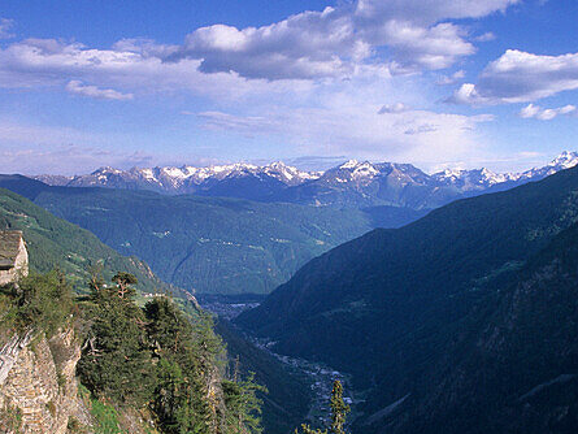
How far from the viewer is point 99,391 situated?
30885 mm

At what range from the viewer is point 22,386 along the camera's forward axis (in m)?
23.4

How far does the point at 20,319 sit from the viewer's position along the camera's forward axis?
924 inches

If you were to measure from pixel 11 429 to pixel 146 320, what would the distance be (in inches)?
639

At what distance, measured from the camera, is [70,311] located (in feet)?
94.4

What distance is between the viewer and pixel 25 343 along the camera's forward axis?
23873 mm

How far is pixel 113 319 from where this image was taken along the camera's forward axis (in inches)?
1259

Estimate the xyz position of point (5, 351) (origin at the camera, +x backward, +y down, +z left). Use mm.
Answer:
(-22682, 5900, 12298)

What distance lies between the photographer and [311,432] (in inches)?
754

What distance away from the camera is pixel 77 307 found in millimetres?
30371

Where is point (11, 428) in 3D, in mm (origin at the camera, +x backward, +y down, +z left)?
(-22049, 9018, 11829)

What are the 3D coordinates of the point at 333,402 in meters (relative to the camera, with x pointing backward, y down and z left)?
(-18.27, 6.25, -1.36)

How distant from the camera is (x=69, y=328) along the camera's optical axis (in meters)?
28.7

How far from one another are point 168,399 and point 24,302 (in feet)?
45.3
